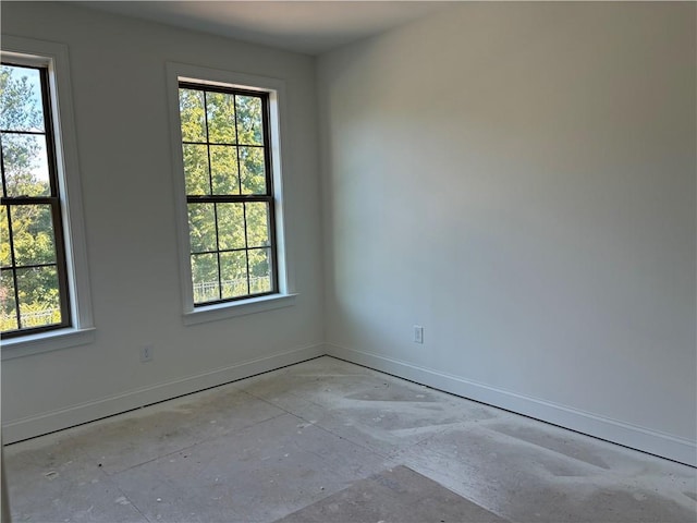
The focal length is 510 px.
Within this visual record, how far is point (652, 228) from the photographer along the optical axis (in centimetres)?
259

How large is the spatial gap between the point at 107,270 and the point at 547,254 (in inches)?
108

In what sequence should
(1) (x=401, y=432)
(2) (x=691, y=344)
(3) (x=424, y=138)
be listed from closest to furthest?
(2) (x=691, y=344), (1) (x=401, y=432), (3) (x=424, y=138)

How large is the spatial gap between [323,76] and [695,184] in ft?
9.34

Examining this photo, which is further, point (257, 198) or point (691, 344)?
point (257, 198)

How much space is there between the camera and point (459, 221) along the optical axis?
11.3ft

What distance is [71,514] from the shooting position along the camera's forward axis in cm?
229

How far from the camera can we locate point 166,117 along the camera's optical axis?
11.5ft

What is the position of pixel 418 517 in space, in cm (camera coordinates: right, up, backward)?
(30, -110, -221)

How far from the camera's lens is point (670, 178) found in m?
2.51

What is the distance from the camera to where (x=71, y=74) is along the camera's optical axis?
10.1 feet

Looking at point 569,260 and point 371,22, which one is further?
point 371,22

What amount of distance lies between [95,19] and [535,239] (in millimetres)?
3000

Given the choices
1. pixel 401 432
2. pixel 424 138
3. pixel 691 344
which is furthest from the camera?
pixel 424 138

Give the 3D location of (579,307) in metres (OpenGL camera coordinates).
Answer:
(1.31, -0.26, -2.90)

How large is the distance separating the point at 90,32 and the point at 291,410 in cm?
268

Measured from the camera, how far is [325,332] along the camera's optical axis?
4.60 metres

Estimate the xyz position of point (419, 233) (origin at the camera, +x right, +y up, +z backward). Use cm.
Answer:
(51, 20, -369)

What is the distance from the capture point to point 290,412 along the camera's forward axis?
3346mm

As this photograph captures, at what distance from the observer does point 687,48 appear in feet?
7.89

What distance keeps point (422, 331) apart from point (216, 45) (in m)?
2.57

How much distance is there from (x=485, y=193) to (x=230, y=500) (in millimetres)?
2277

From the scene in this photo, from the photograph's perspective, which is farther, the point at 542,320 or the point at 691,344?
the point at 542,320
